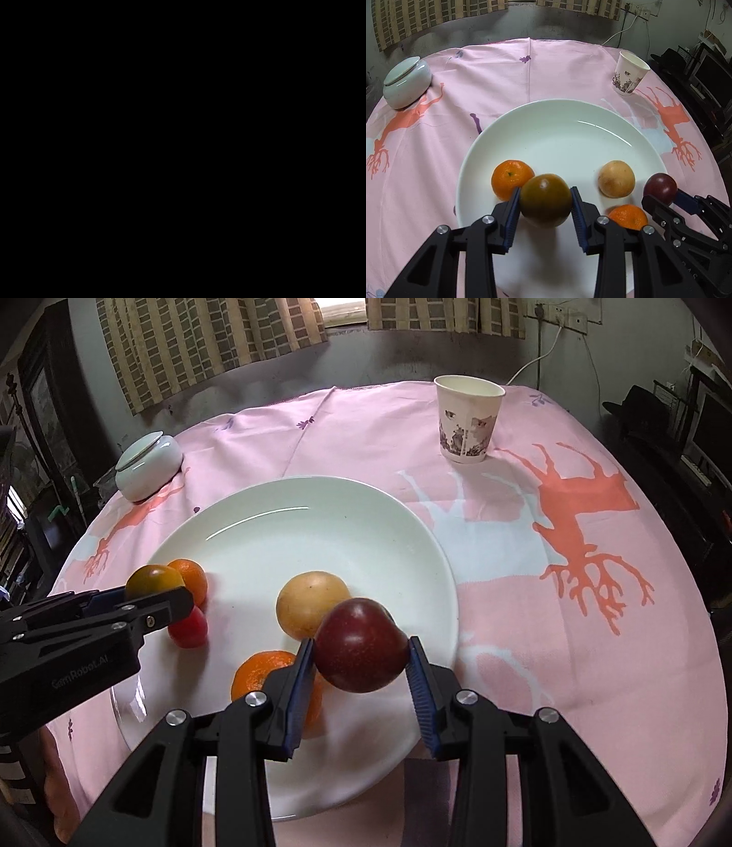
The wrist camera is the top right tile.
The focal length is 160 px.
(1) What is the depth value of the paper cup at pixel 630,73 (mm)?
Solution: 252 mm.
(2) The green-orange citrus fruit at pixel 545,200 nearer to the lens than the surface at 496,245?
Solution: Nope.
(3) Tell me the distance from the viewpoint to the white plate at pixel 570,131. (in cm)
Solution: 21.7 cm.
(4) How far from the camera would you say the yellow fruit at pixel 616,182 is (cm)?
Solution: 15.6 cm.
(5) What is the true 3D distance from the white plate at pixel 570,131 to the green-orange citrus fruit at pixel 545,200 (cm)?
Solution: 13.9 cm.
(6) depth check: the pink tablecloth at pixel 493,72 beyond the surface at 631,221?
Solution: Yep.
